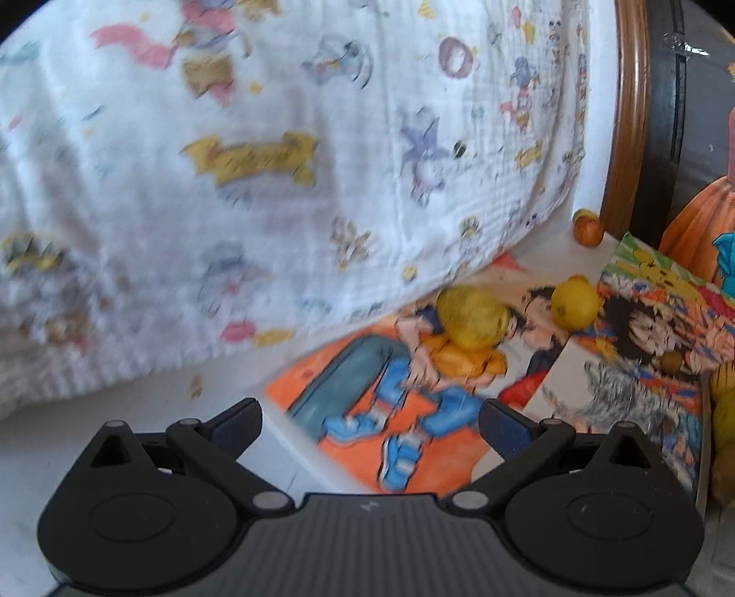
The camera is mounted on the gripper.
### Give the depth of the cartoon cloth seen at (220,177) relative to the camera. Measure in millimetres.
about 138 millimetres

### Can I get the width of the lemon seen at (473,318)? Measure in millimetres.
about 58 millimetres

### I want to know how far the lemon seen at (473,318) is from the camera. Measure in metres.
about 0.265 metres

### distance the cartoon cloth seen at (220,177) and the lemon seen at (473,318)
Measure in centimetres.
about 20.9 centimetres

